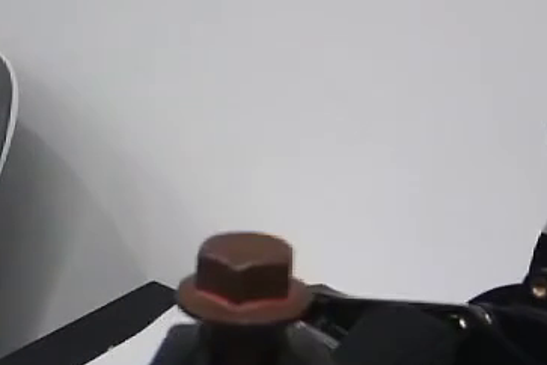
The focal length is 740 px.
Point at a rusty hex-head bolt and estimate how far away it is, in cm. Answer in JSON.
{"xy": [243, 284], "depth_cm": 10.0}
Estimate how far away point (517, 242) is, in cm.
68.9
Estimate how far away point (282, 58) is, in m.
0.764
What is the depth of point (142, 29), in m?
0.834
